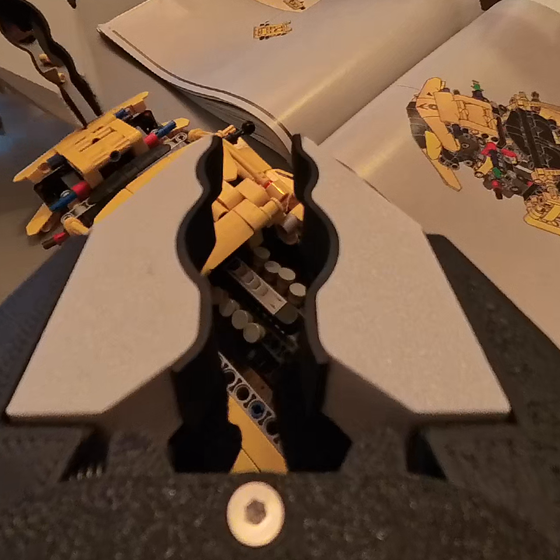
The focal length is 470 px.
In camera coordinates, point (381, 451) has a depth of 6.4 centimeters.
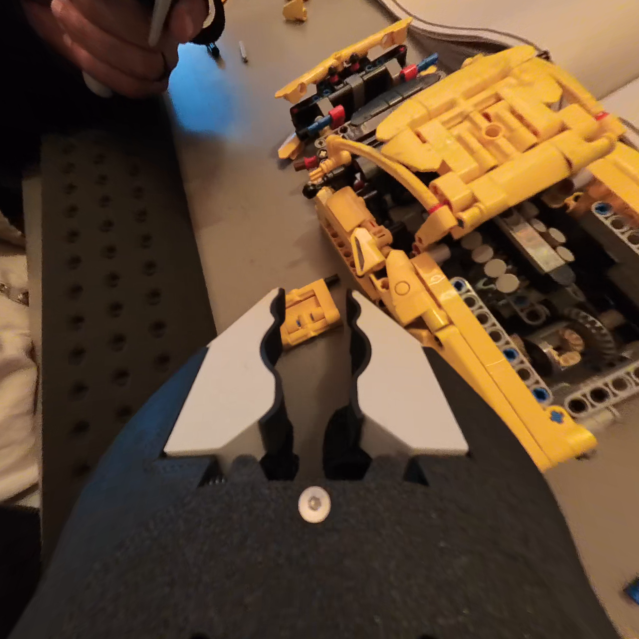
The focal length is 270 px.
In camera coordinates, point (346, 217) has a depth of 13.3 centimeters.
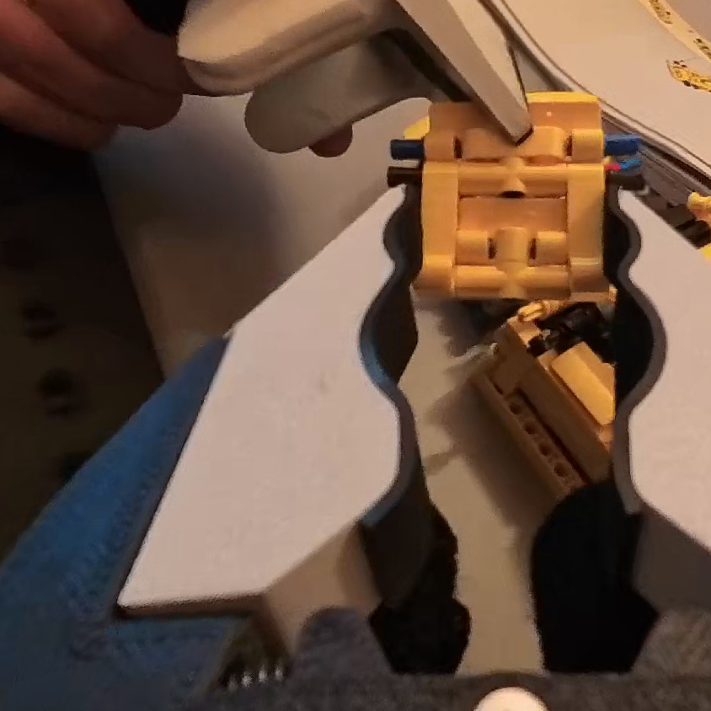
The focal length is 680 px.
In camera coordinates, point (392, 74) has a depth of 17.1 centimeters.
